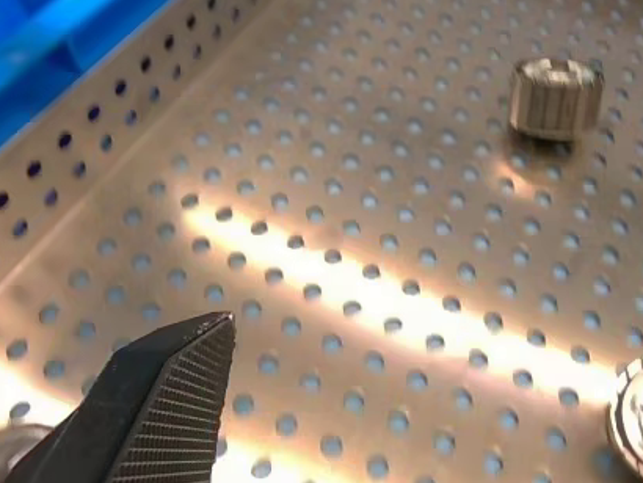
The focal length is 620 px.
[request] Could you check if the spot at column 610, row 284 is closer to the camera than 600 millimeters?
(A) Yes (B) No
[reply] A
[request] Could you tell me how far apart the spot at column 8, row 317 and the spot at column 220, row 381 really are?
(A) 166 millimeters (B) 111 millimeters
[reply] A
[request] Need the closer of the spot at column 609, row 199 and the spot at column 366, row 392 to the camera.
(A) the spot at column 366, row 392 (B) the spot at column 609, row 199
[reply] A
[request] Could you check which is nearer to the camera, the spot at column 228, row 458 or the spot at column 8, row 317?
(A) the spot at column 8, row 317 (B) the spot at column 228, row 458
[reply] B
[request] Depth of the spot at column 435, row 129 from the viewer?
(A) 568 millimeters (B) 70 millimeters (C) 140 millimeters (D) 282 millimeters
[reply] D
[request] Let me check the distance from the spot at column 435, row 129 to the spot at column 609, row 199.
(A) 83 millimeters (B) 368 millimeters (C) 136 millimeters (D) 224 millimeters
[reply] A
[request] Guess how far the spot at column 220, row 381 is from the lens.
(A) 774 millimeters (B) 191 millimeters (C) 95 millimeters (D) 385 millimeters
[reply] C
